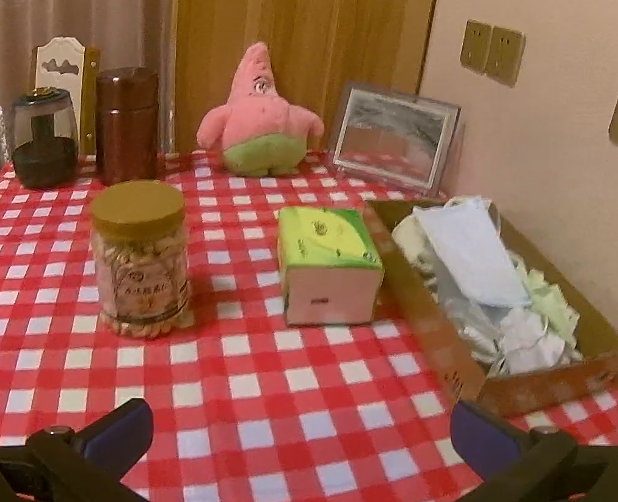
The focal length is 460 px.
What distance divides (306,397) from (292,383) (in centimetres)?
2.2

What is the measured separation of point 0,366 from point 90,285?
16.0 cm

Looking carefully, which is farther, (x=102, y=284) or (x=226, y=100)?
(x=226, y=100)

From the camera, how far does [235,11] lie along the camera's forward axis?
0.77 metres

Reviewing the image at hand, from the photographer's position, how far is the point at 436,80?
0.88 meters

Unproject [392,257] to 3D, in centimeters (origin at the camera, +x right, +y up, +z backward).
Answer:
(10.0, -0.7, -54.2)

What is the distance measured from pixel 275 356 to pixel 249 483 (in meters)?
0.15

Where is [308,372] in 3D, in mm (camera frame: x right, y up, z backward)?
(0, -118, -434)

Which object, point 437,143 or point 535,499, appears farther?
point 437,143

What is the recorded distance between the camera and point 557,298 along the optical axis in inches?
18.17

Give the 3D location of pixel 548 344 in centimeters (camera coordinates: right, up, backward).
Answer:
(24.4, -9.0, -41.1)

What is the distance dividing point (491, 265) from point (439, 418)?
0.19 meters

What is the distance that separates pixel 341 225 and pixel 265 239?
0.507ft

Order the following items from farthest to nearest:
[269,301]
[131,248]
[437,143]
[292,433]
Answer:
1. [437,143]
2. [269,301]
3. [131,248]
4. [292,433]

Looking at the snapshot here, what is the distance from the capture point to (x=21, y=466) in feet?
0.24

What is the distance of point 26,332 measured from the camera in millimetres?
425

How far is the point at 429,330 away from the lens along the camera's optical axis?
1.489ft

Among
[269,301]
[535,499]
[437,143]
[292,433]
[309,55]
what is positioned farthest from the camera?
[309,55]

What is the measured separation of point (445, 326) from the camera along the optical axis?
1.380 ft

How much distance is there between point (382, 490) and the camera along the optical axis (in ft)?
1.07

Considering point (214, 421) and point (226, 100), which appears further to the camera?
point (226, 100)

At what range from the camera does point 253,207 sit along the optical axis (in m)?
0.72

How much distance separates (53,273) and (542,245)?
676mm
